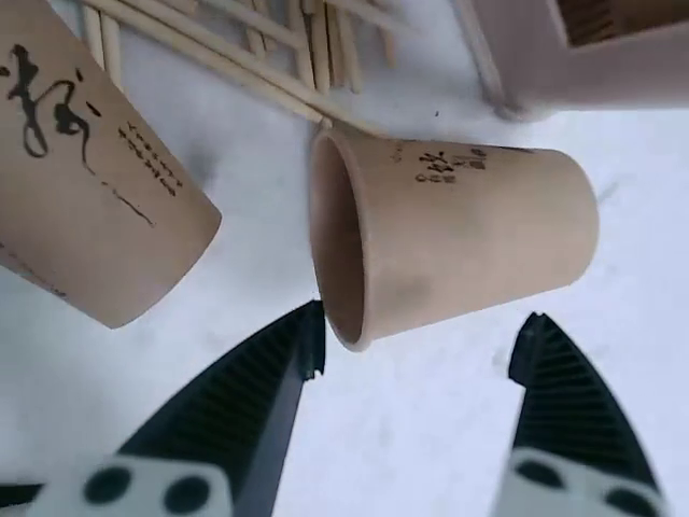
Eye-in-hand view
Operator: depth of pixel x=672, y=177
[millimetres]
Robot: 225
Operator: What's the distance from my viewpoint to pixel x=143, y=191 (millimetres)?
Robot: 135
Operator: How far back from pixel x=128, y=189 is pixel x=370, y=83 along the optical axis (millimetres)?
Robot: 61
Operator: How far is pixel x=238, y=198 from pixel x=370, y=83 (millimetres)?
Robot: 70
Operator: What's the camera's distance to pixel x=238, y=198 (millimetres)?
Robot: 194
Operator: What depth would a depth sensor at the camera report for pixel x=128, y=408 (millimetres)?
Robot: 205
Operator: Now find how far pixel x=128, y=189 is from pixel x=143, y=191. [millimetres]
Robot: 4
